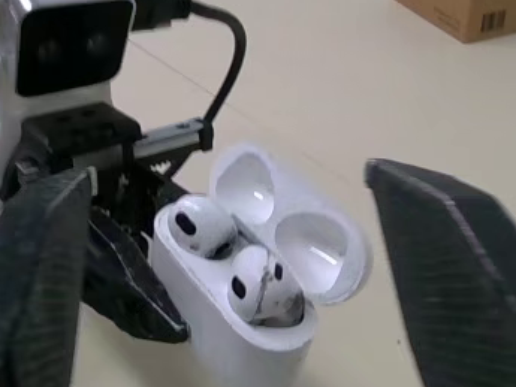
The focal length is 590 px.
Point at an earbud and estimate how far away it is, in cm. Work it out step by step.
Position in the image: (266, 298)
Edge pixels: (266, 250), (266, 324)
Size in pixels = 324 - 250 = 74 px
Physical size ~ 1.7 cm
Depth = focal length * physical size / size in pixels = 590 * 1.7 / 74 = 13.6 cm
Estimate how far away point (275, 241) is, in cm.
15.2
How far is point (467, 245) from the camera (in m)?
0.070
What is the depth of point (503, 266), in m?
0.066
